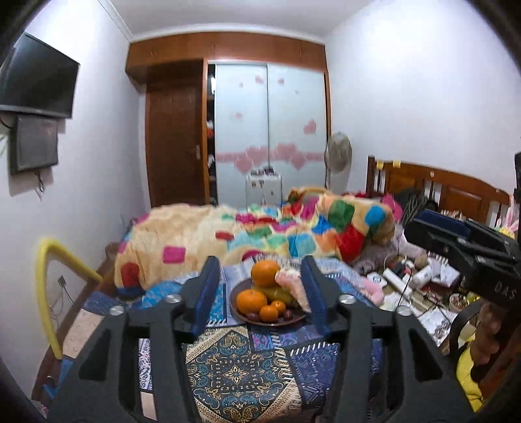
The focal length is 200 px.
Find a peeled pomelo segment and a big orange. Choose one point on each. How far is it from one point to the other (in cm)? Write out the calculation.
Peeled pomelo segment: pixel (293, 286), depth ≈ 37.9 cm
Big orange: pixel (265, 272), depth ≈ 40.4 cm
Difference in the image plane ≈ 6.0 cm
Depth difference = 40.4 - 37.9 = 2.5 cm
Total distance = sqrt(difference in the image plane^2 + depth difference^2) = sqrt(6.0^2 + 2.5^2) = 6.5 cm
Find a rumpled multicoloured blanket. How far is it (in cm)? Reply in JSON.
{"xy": [247, 240], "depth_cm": 76.9}
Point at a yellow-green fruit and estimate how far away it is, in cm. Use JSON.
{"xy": [277, 293], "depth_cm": 40.1}
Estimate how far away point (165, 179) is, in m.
2.609
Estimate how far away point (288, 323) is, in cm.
32.7
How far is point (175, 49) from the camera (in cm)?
161.9
